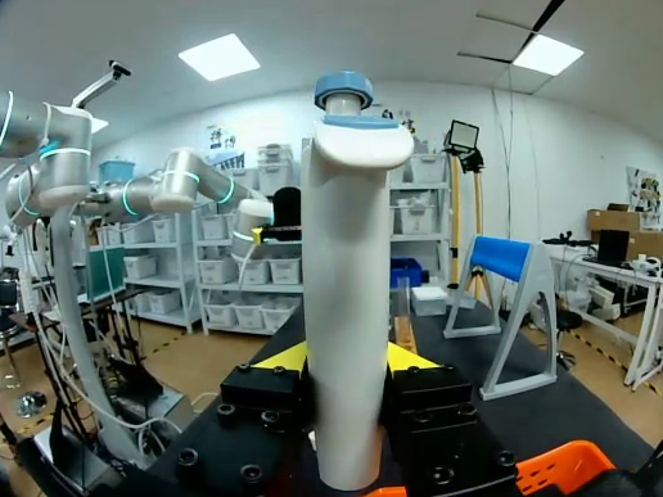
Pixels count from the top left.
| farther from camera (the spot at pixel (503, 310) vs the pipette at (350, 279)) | The spot at pixel (503, 310) |
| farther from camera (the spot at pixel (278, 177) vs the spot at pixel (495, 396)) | The spot at pixel (278, 177) |
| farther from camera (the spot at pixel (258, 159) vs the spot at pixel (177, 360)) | The spot at pixel (258, 159) |
